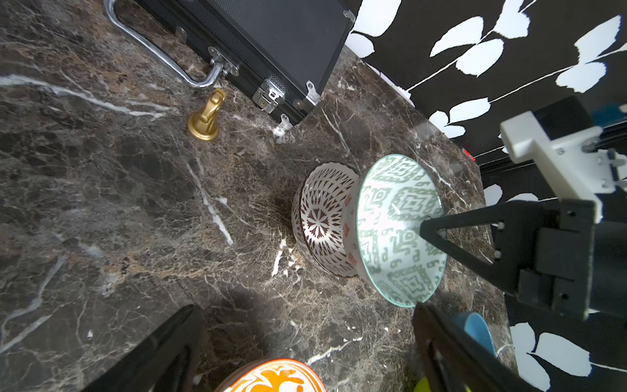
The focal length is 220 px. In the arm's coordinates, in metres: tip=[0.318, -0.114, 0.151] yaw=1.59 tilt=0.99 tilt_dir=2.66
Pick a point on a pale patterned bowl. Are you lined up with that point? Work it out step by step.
Pale patterned bowl: pixel (321, 195)
Spot straight below the gripper: (219, 295)
Error right in the picture ≈ 0.058 m
Error up in the picture ≈ 0.079 m
Picture right, in the arm's axes = (cos(yaw), sin(yaw)) = (cos(1.59), sin(1.59)) = (-0.019, 1.000)
Picture up, in the arm's axes = (-sin(yaw), cos(yaw)) = (-1.000, -0.019)
Move = error right × picture right + error up × picture up = 0.058 × (-0.019, 1.000) + 0.079 × (-1.000, -0.019) = (-0.080, 0.056) m
Goal = tip + move = (0.318, -0.114) + (-0.080, 0.056) = (0.238, -0.058) m
Length of the move = √((-0.080)² + 0.056²) = 0.098 m
Lined up (within 0.02 m)? 0.098 ≥ 0.02, so no
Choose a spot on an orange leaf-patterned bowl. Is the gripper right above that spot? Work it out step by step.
Orange leaf-patterned bowl: pixel (277, 374)
Spot straight below the gripper: (219, 295)
Error right in the picture ≈ 0.035 m
Error up in the picture ≈ -0.050 m
Picture right, in the arm's axes = (cos(yaw), sin(yaw)) = (cos(1.59), sin(1.59)) = (-0.019, 1.000)
Picture up, in the arm's axes = (-sin(yaw), cos(yaw)) = (-1.000, -0.019)
Move = error right × picture right + error up × picture up = 0.035 × (-0.019, 1.000) + (-0.050) × (-1.000, -0.019) = (0.049, 0.036) m
Goal = tip + move = (0.318, -0.114) + (0.049, 0.036) = (0.367, -0.078) m
Length of the move = √(0.049² + 0.036²) = 0.061 m
Lined up (within 0.02 m)? 0.061 ≥ 0.02, so no
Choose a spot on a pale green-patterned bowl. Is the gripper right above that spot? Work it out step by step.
Pale green-patterned bowl: pixel (393, 199)
Spot straight below the gripper: (219, 295)
Error right in the picture ≈ 0.142 m
Error up in the picture ≈ 0.086 m
Picture right, in the arm's axes = (cos(yaw), sin(yaw)) = (cos(1.59), sin(1.59)) = (-0.019, 1.000)
Picture up, in the arm's axes = (-sin(yaw), cos(yaw)) = (-1.000, -0.019)
Move = error right × picture right + error up × picture up = 0.142 × (-0.019, 1.000) + 0.086 × (-1.000, -0.019) = (-0.089, 0.140) m
Goal = tip + move = (0.318, -0.114) + (-0.089, 0.140) = (0.229, 0.026) m
Length of the move = √((-0.089)² + 0.140²) = 0.166 m
Lined up (within 0.02 m)? 0.166 ≥ 0.02, so no
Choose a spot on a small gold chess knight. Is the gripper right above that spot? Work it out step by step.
Small gold chess knight: pixel (203, 128)
Spot straight below the gripper: (219, 295)
Error right in the picture ≈ -0.038 m
Error up in the picture ≈ 0.136 m
Picture right, in the arm's axes = (cos(yaw), sin(yaw)) = (cos(1.59), sin(1.59)) = (-0.019, 1.000)
Picture up, in the arm's axes = (-sin(yaw), cos(yaw)) = (-1.000, -0.019)
Move = error right × picture right + error up × picture up = -0.038 × (-0.019, 1.000) + 0.136 × (-1.000, -0.019) = (-0.135, -0.041) m
Goal = tip + move = (0.318, -0.114) + (-0.135, -0.041) = (0.183, -0.155) m
Length of the move = √((-0.135)² + (-0.041)²) = 0.141 m
Lined up (within 0.02 m)? 0.141 ≥ 0.02, so no
